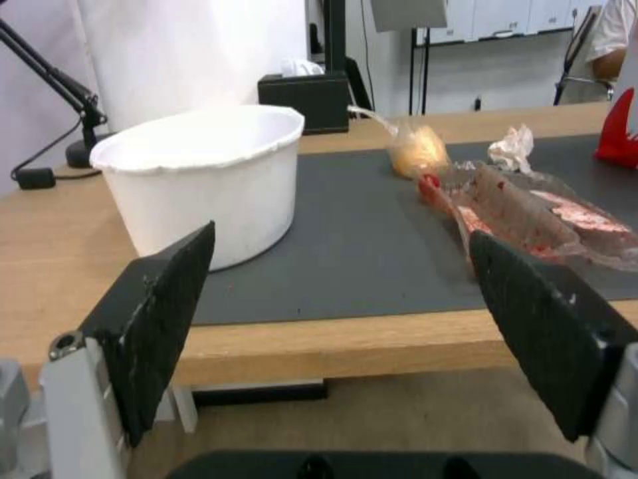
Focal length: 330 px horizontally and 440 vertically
1. 240 millimetres: is pixel <482, 195> farther than that from the camera? Write 1 for yes and 0 for no.
1
2. Estimate how far from the lens pixel <171, 27> is. (in millimetres)
789 millimetres, roughly.
3. Depth-wise, how much farther is pixel <347, 425> than pixel <38, 349>, in millimetres?
by 824 millimetres
